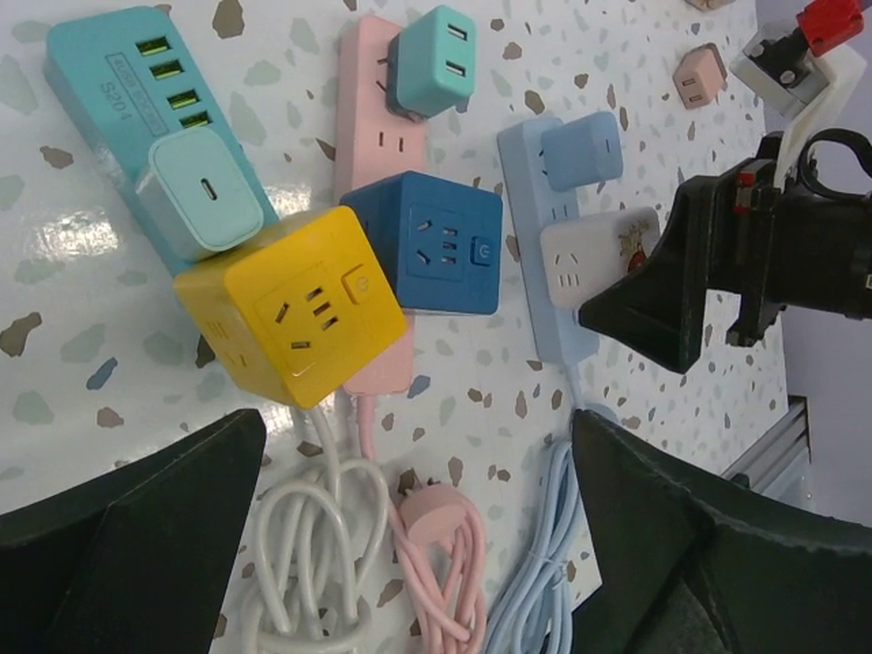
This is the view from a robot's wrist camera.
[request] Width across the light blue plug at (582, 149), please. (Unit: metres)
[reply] 0.050 m.
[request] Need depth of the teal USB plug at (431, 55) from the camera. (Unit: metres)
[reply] 0.250 m.
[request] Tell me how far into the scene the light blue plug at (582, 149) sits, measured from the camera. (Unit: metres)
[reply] 0.336 m.
